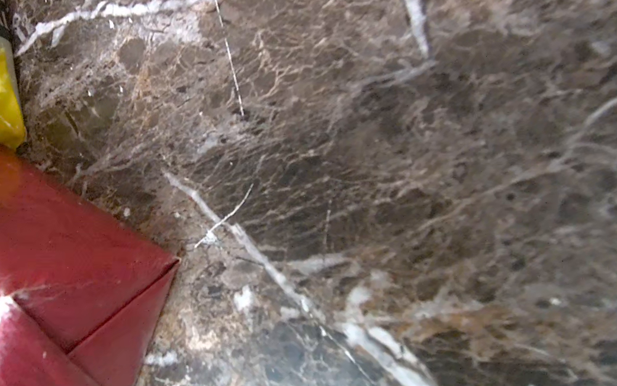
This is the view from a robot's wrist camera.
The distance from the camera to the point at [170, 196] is 6.5 inches.
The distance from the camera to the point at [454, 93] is 5.4 inches.
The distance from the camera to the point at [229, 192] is 6.1 inches.
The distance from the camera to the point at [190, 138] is 6.4 inches.
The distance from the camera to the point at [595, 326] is 4.9 inches.
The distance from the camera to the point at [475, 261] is 5.2 inches.
